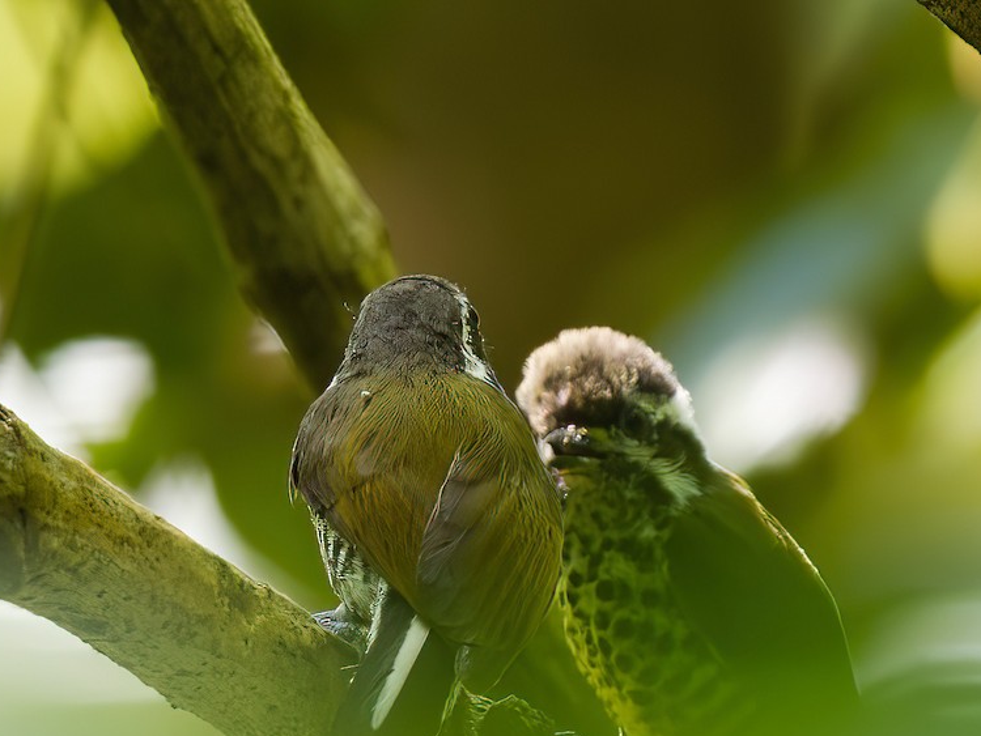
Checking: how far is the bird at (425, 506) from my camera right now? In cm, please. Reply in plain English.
The camera's distance to the bird at (425, 506) comes out to 30.7 centimetres.

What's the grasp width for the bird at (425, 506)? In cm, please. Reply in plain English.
For the bird at (425, 506), the width is 4.0 centimetres.

